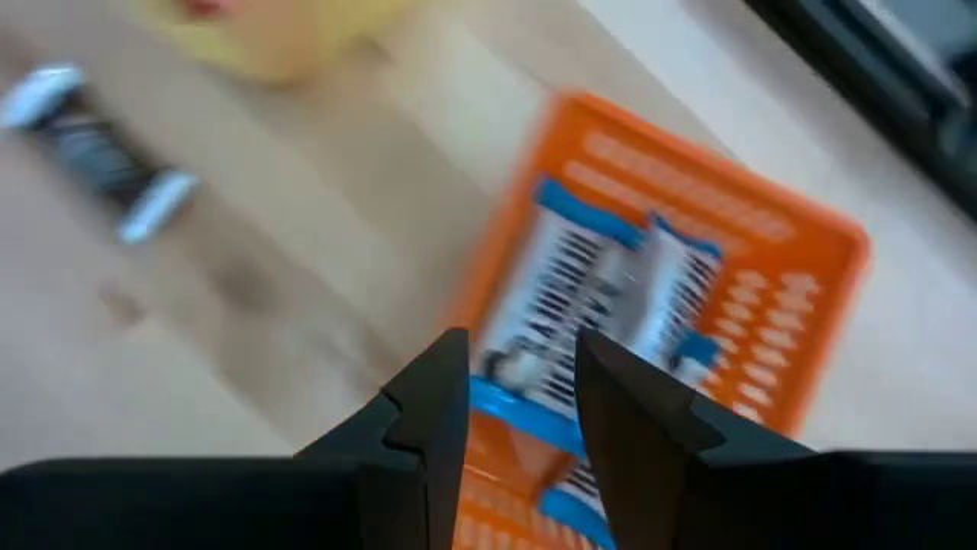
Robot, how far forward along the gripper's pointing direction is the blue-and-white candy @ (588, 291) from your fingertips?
84 millimeters
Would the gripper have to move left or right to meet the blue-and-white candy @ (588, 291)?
right
